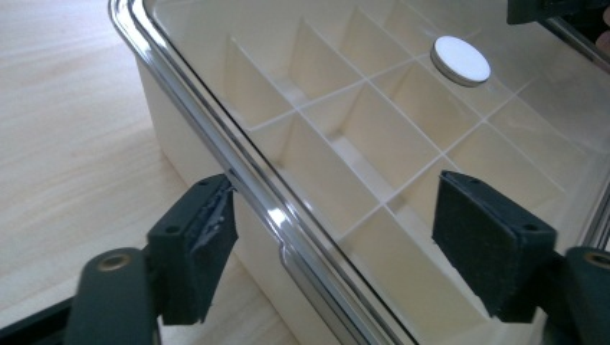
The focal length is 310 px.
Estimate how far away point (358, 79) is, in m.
0.191
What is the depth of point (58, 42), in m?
0.197
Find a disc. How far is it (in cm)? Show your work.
Location: (462, 61)
Edge pixels: (431, 47), (488, 76)
Size in the image = sqrt((488 - 431)^2 + (76 - 47)^2) = 64 px
Actual size: about 3.5 cm
Distance from the camera = focal length * actual size / size in the image = 310 * 3.5 / 64 = 17.0 cm
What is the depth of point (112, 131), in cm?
17.6
